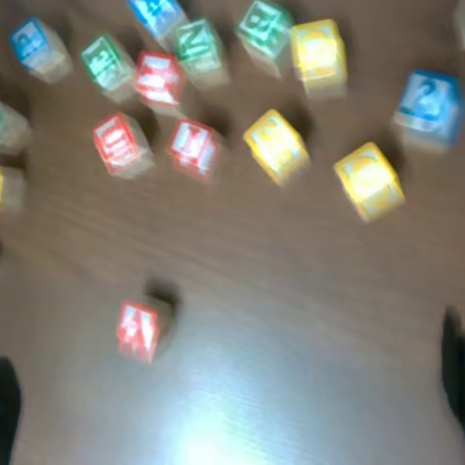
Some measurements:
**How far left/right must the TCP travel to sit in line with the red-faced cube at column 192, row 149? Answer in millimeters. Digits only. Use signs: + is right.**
-20

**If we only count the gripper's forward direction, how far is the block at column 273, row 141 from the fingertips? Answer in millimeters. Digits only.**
230

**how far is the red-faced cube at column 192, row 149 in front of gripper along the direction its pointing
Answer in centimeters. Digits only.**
24.3

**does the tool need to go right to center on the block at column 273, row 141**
Yes.

